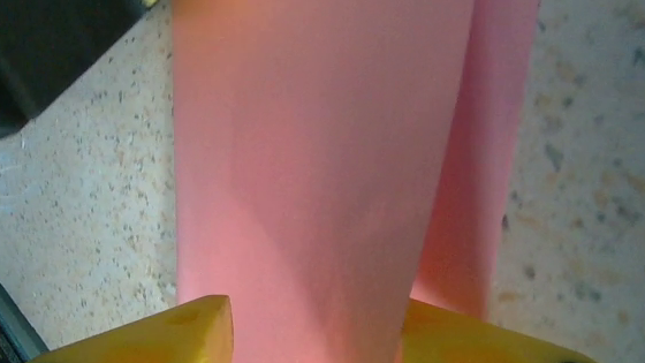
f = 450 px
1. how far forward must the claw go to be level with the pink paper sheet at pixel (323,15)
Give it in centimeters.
3.4 centimeters from the fingertips.
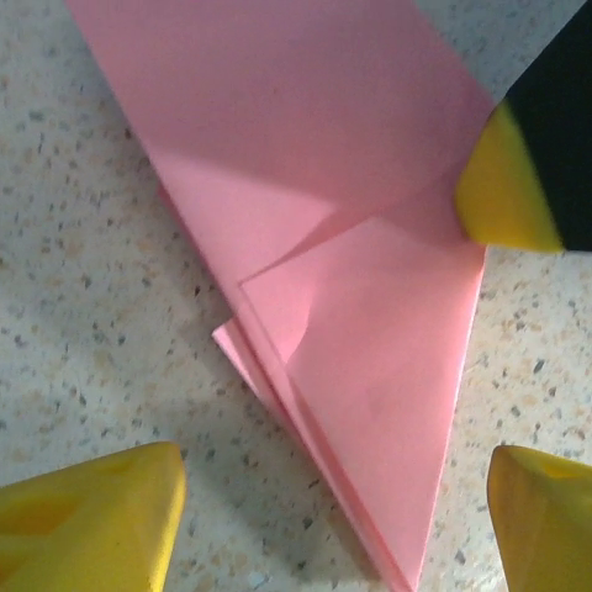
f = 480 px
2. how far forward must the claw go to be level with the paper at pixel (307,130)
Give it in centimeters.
10.4 centimeters from the fingertips.
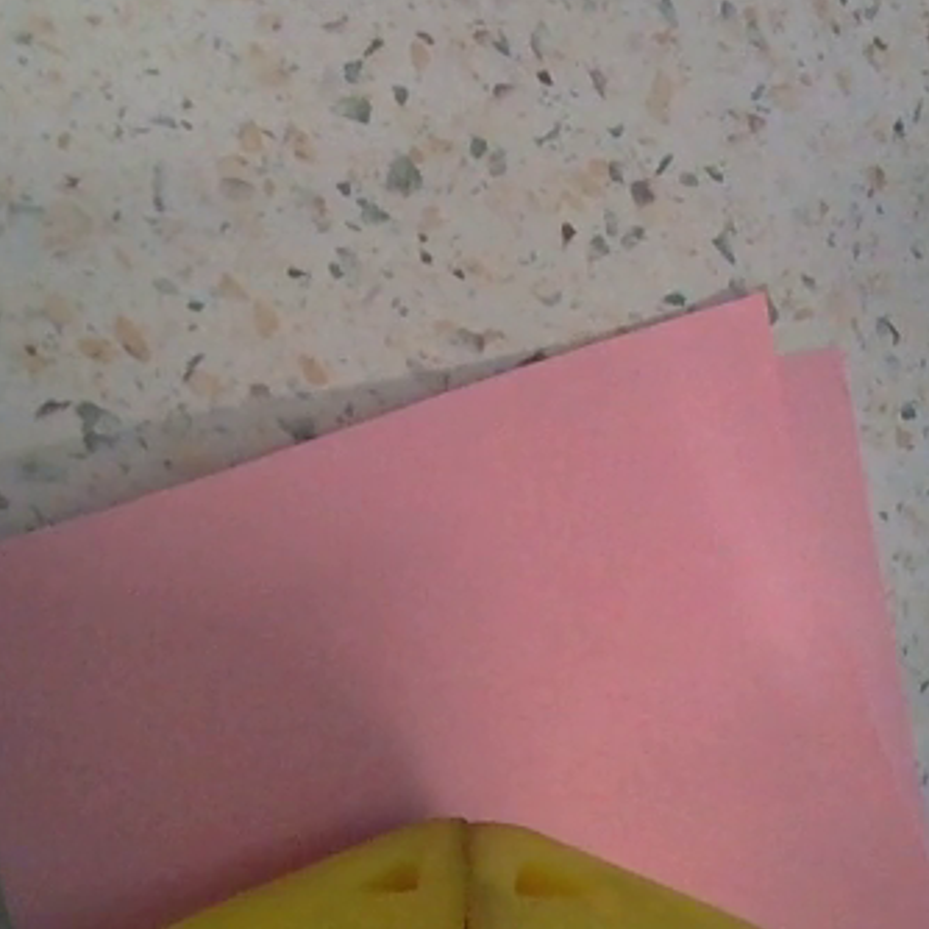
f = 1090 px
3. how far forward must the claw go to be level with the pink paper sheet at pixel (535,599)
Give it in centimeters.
1.9 centimeters from the fingertips.
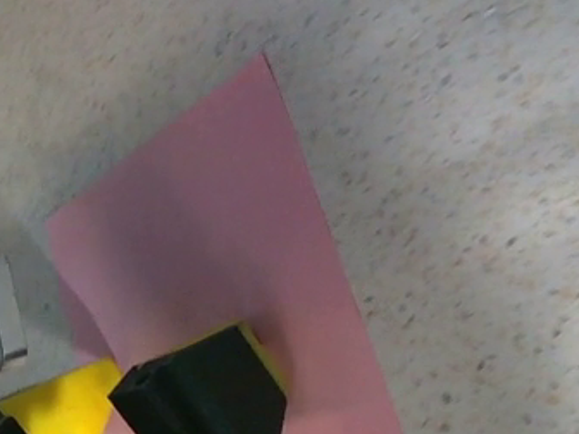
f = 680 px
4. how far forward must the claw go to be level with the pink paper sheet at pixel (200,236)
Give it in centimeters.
19.5 centimeters from the fingertips.
